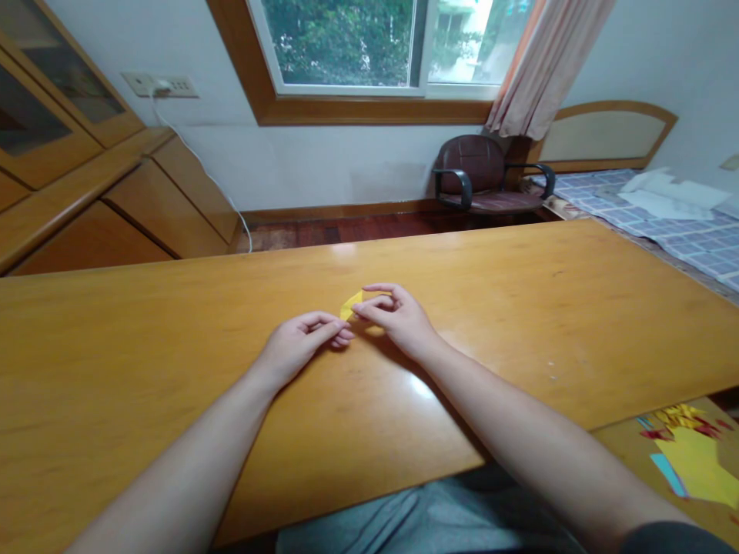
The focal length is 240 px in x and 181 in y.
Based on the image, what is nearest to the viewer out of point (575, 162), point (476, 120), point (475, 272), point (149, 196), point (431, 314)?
point (431, 314)

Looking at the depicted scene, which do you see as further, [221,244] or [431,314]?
[221,244]

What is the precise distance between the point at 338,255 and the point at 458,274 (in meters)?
0.247

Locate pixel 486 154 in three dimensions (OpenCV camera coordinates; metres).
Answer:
(0.723, -1.004, 1.409)

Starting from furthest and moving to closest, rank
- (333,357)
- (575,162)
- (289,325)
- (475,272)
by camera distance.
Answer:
(575,162)
(475,272)
(333,357)
(289,325)

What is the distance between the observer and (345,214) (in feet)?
5.976

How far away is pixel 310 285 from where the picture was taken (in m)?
0.446

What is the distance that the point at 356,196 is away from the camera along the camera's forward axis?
1744 mm

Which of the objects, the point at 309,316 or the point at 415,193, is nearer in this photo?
the point at 309,316

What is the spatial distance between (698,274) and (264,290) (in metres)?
1.544

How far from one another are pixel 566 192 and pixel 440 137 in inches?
34.63

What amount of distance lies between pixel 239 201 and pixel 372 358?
1707mm

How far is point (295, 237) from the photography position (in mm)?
1707

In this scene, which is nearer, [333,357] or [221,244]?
[333,357]

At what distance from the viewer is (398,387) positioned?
0.315 m

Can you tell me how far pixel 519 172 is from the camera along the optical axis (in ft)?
4.784

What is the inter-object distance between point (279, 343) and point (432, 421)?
0.222 m

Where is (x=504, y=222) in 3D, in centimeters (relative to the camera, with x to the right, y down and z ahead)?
(109.8, -59.7, 184.7)

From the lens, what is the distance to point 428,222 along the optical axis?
1.820 metres

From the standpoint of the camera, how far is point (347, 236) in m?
1.712

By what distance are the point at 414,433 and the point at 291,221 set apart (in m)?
1.812

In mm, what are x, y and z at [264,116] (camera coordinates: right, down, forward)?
(-505, -1050, 1239)

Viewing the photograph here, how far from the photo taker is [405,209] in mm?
1860
